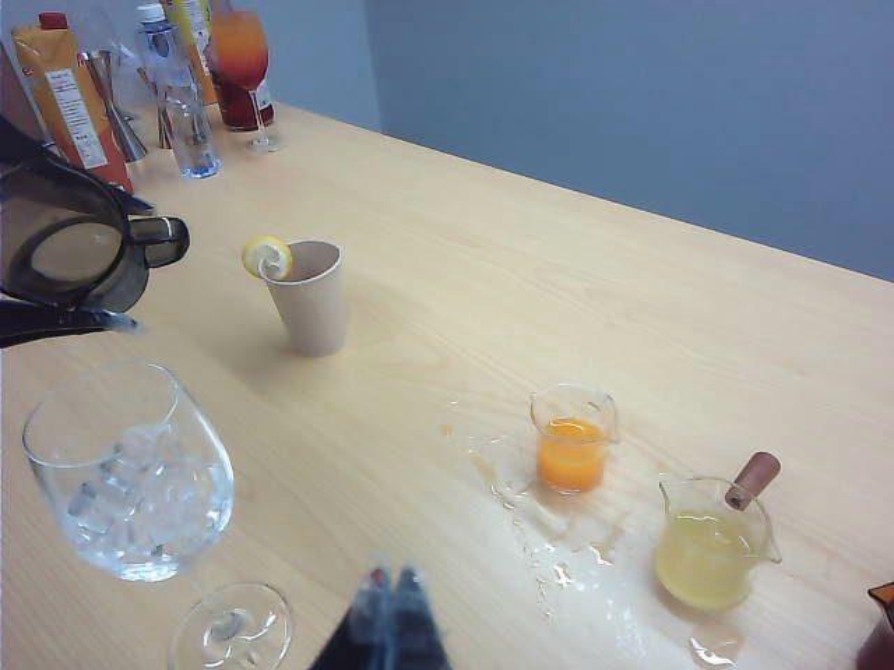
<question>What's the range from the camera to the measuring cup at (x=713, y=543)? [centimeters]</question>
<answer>approximately 40.9cm</answer>
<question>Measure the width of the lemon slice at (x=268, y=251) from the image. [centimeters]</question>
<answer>approximately 4.5cm</answer>
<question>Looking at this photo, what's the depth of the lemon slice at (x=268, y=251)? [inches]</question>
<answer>approximately 22.9in</answer>
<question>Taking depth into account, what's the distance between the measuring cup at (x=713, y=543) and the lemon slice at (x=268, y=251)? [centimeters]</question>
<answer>approximately 43.1cm</answer>
